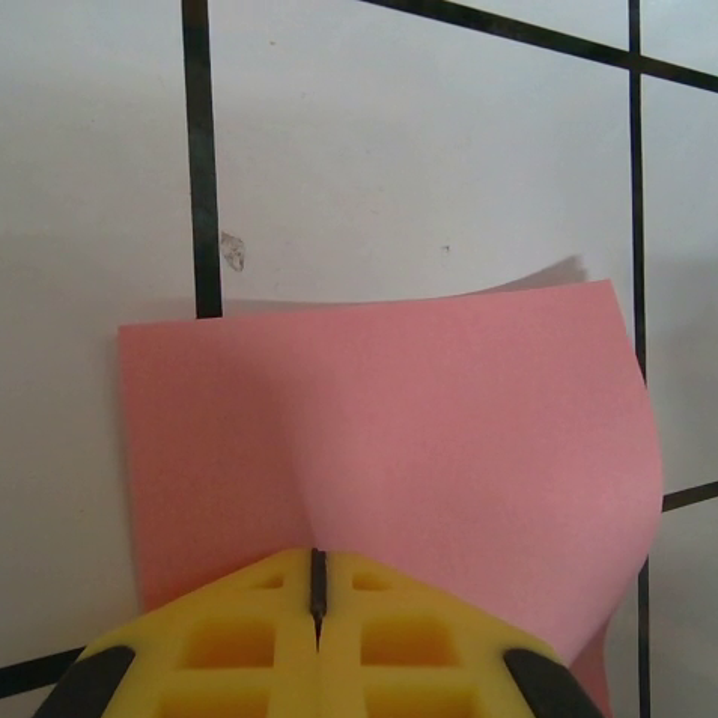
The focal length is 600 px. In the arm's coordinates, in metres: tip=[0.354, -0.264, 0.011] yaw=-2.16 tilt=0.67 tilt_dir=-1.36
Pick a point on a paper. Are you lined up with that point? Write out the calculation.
Paper: at (465, 440)
Going straight down, the gripper lands at: (310, 575)
Gap right in the image ≈ 0.031 m
Gap up in the image ≈ 0.021 m
Image right, in the arm's axes = (cos(yaw), sin(yaw)) = (cos(-2.16), sin(-2.16)) = (-0.556, -0.831)
Image up, in the arm's axes = (-sin(yaw), cos(yaw)) = (0.831, -0.556)
Move = gap right × image right + gap up × image up = 0.031 × (-0.556, -0.831) + 0.021 × (0.831, -0.556) = (0.000, -0.037) m
Goal = tip + move = (0.354, -0.264) + (0.000, -0.037) = (0.354, -0.301) m
Length of the move = √(0.000² + (-0.037)²) = 0.037 m
Lined up (within 0.02 m)? 0.037 ≥ 0.02, so no
